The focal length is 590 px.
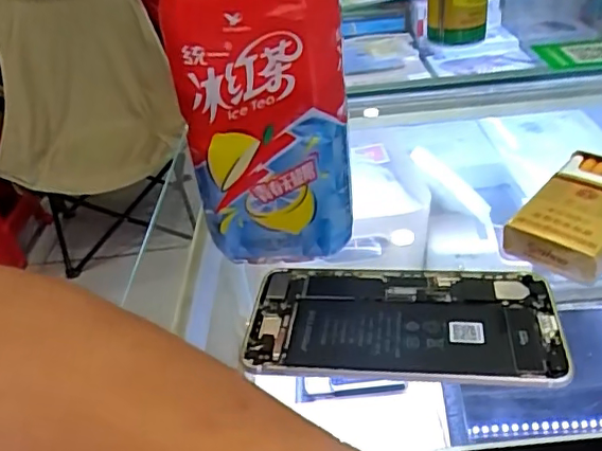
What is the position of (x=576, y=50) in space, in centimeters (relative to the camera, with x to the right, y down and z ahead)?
(28.7, -18.3, 60.9)

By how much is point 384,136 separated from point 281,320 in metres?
0.640

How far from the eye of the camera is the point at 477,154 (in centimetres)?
99.5

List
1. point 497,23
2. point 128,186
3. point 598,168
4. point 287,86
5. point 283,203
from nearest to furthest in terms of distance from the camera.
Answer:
1. point 287,86
2. point 283,203
3. point 598,168
4. point 497,23
5. point 128,186

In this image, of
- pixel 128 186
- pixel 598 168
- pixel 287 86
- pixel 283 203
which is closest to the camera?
pixel 287 86

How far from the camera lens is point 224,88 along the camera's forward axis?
29.6 centimetres

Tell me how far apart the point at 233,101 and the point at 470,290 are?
16.1cm

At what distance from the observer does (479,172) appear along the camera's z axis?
2.940ft

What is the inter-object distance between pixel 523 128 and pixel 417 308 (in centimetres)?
76.3

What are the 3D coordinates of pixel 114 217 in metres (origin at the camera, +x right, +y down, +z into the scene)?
(-0.571, -0.025, 1.843)

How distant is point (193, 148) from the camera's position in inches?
12.49

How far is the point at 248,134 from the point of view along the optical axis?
0.305m

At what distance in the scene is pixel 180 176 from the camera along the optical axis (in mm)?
2011

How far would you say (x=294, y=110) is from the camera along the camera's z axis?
29.8 cm

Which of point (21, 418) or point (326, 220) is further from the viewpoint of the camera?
point (326, 220)

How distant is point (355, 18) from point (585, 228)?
1.241m

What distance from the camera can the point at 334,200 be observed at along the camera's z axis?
0.333 meters

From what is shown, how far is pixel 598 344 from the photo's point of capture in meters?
0.610

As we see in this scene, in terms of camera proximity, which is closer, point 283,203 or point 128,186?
point 283,203

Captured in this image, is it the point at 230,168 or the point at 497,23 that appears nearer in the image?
the point at 230,168

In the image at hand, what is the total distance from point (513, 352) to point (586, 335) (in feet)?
1.312

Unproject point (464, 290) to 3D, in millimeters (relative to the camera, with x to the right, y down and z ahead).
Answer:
(89, 36, 320)

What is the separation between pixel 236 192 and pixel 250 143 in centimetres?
3.2
